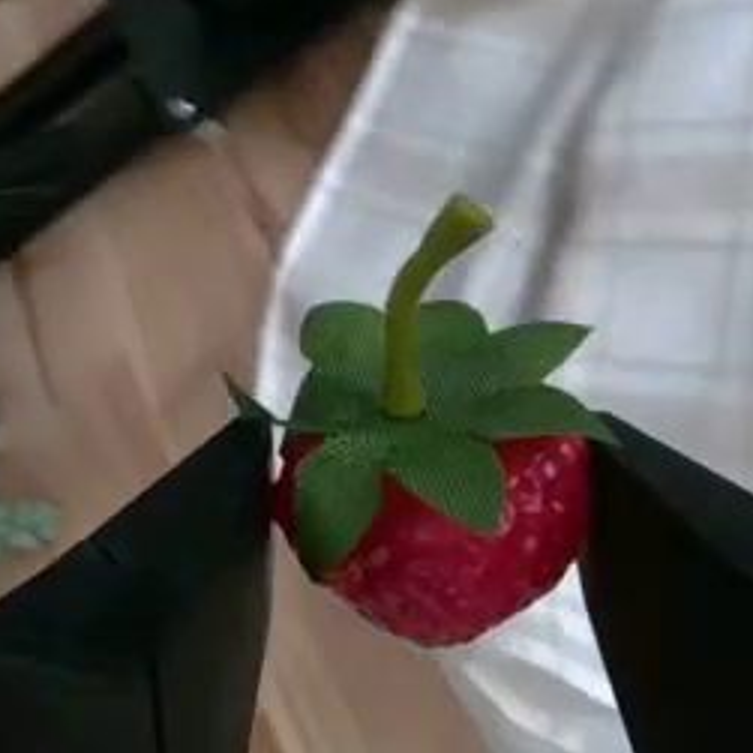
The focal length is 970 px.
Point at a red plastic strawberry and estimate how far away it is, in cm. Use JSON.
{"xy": [433, 481], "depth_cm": 8.8}
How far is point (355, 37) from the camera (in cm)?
41.6
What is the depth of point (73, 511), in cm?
40.4
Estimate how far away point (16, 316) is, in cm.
45.2
